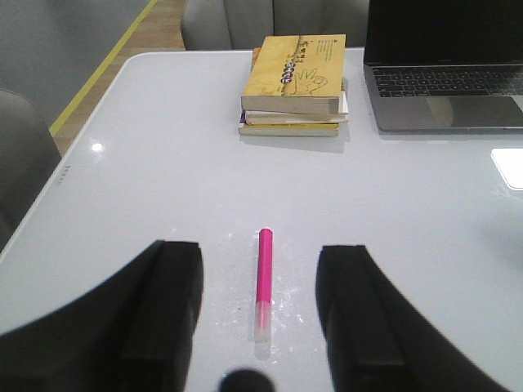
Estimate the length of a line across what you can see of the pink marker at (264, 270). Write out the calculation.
Real span ≈ 12.6 cm
Endpoints: (262, 342), (266, 228)
Apparent span = sqrt((266 - 262)^2 + (342 - 228)^2) = 114 px
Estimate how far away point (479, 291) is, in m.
0.411
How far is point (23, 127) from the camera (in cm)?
70.3
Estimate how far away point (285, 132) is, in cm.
61.7
